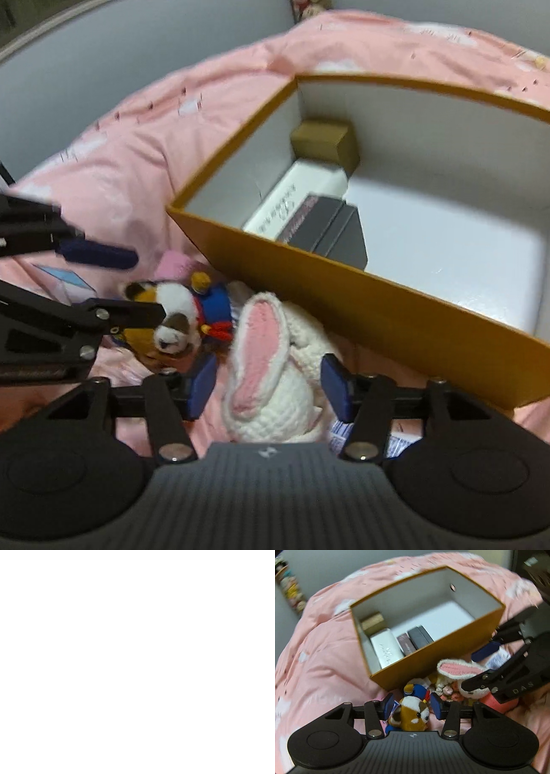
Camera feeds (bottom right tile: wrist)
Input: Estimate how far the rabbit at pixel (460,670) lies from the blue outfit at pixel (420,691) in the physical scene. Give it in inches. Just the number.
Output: 2.9
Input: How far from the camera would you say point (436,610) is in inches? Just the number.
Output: 14.1
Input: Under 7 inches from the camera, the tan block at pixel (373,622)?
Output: No
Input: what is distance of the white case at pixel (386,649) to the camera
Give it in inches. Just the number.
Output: 11.7
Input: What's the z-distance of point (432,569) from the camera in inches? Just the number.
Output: 11.0
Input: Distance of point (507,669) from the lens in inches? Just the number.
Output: 3.7
